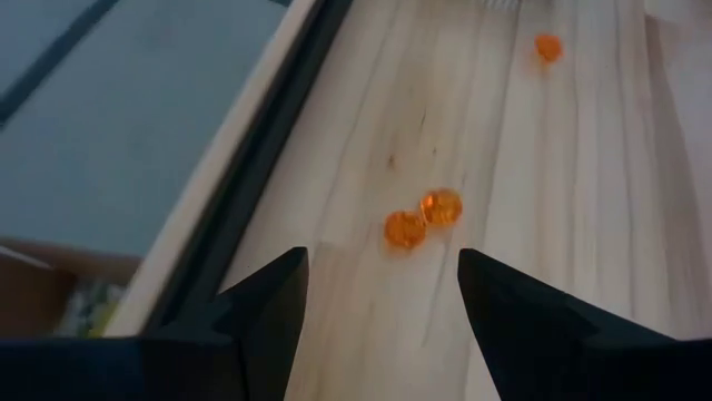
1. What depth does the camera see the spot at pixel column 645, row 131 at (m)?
0.265 meters
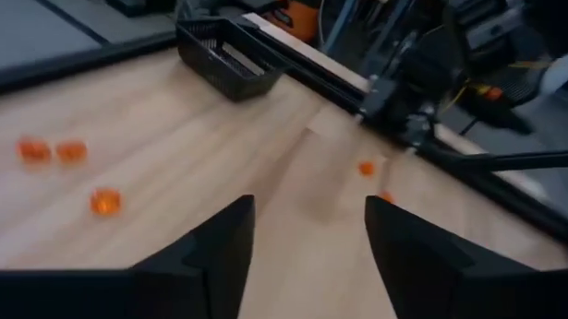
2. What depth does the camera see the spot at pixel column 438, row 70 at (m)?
0.448 meters
